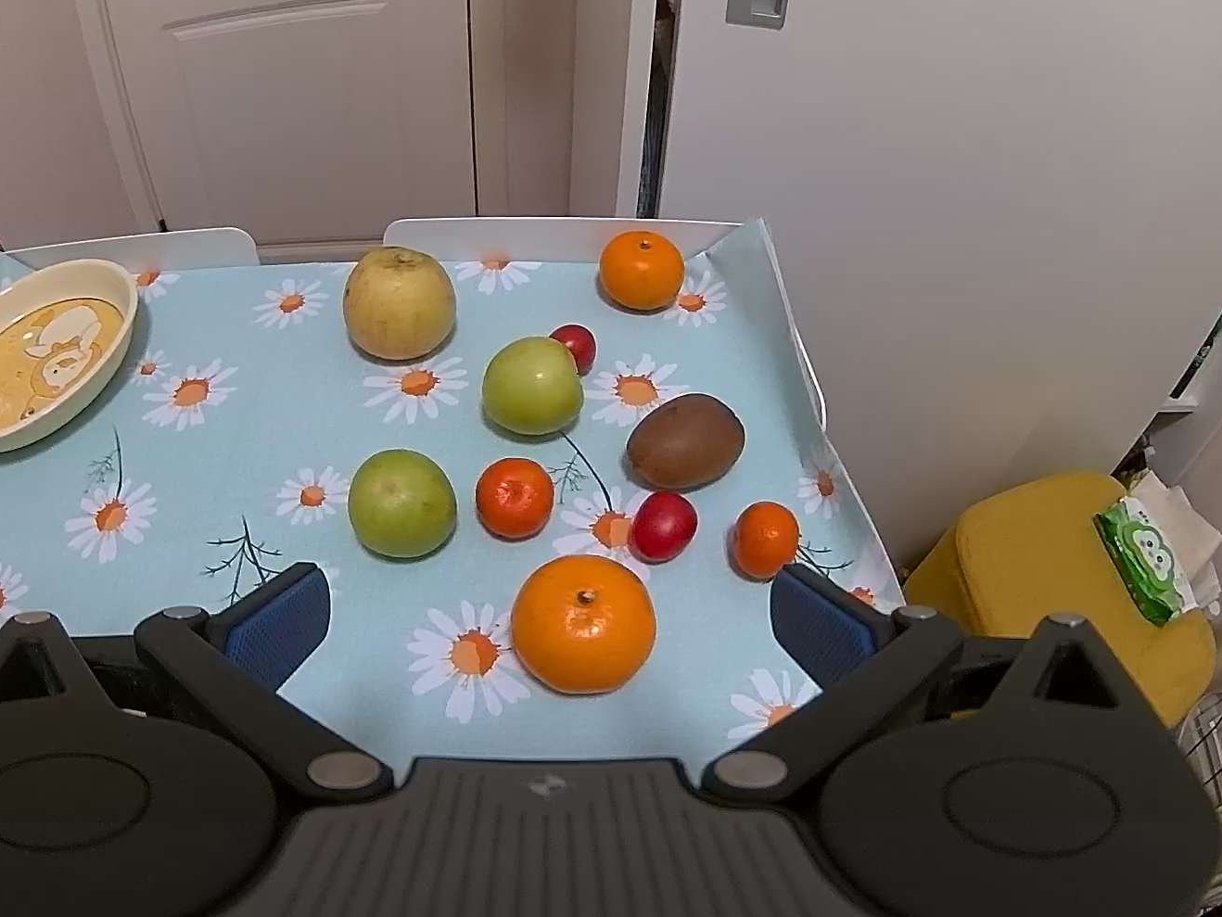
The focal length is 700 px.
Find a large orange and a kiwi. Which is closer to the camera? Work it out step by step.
Large orange: pixel (583, 616), depth ≈ 27.0 cm
Kiwi: pixel (692, 440), depth ≈ 35.5 cm
Comparison: 27.0 < 35.5
Closer: large orange
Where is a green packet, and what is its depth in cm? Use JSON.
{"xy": [1114, 520], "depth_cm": 69.1}
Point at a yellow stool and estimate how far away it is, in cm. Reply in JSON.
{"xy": [1022, 554], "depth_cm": 70.4}
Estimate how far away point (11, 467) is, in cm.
36.9
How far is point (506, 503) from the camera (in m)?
0.336
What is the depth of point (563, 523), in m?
0.359
